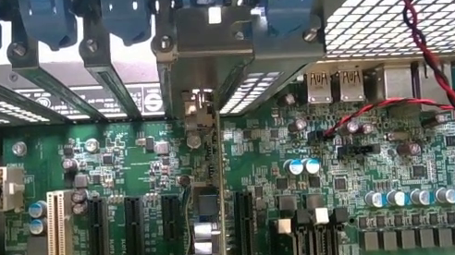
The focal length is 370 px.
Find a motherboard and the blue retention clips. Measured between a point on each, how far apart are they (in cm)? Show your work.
Motherboard: at (129, 163), depth ≈ 21.0 cm
Blue retention clips: at (124, 1), depth ≈ 8.8 cm
Offset in the image plane ≈ 4.6 cm
Depth offset = 21.0 - 8.8 = 12.2 cm
Straight-line distance = sqrt(offset in the image plane^2 + depth offset^2) = sqrt(4.6^2 + 12.2^2) = 13.0 cm
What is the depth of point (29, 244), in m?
0.202
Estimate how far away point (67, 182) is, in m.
0.209
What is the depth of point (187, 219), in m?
0.204
